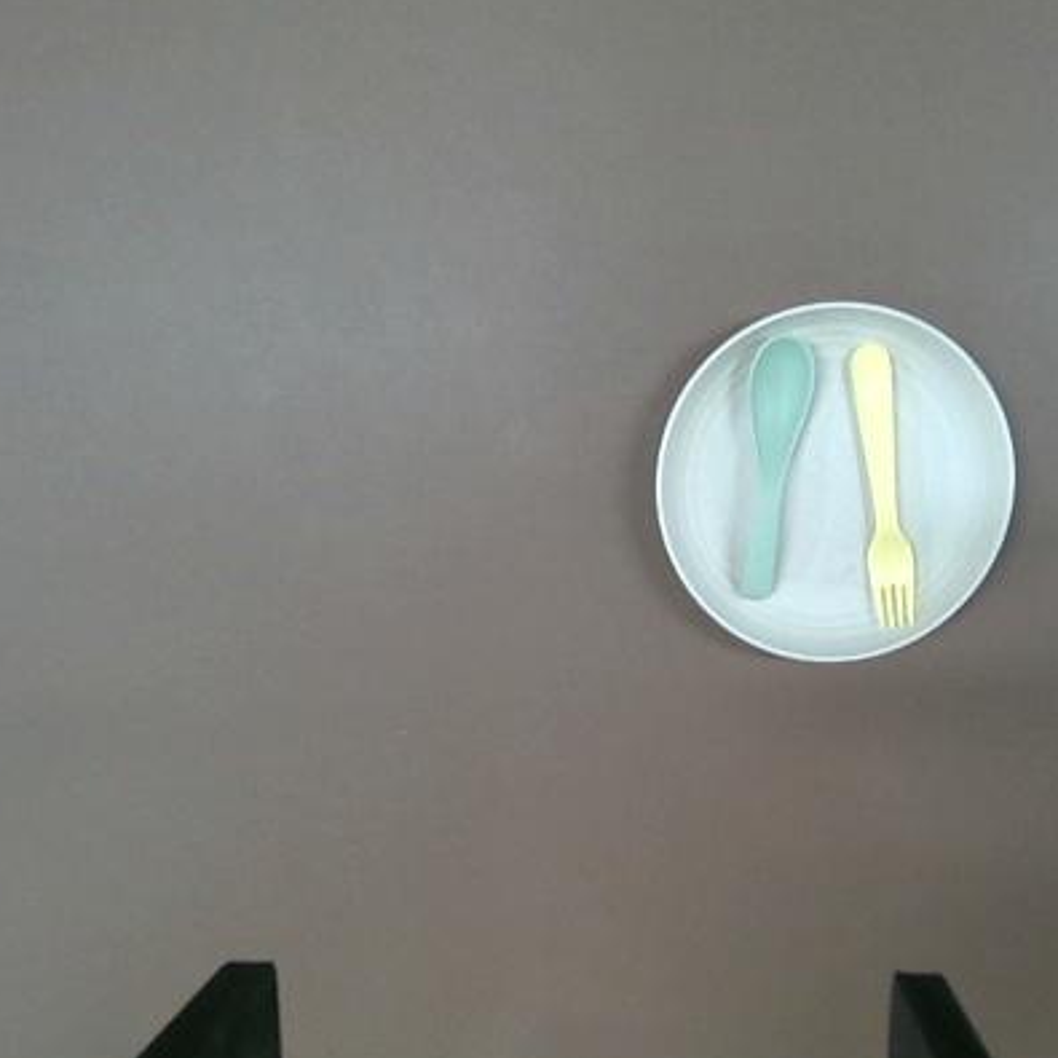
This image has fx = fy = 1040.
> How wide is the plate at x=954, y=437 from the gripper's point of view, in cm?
Around 19.9 centimetres, I'd say.
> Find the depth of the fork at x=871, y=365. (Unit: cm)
Somewhere near 57.4 centimetres.
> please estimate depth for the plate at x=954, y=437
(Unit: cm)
Somewhere near 58.8 centimetres.
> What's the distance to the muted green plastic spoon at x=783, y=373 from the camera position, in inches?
22.4 inches from the camera.
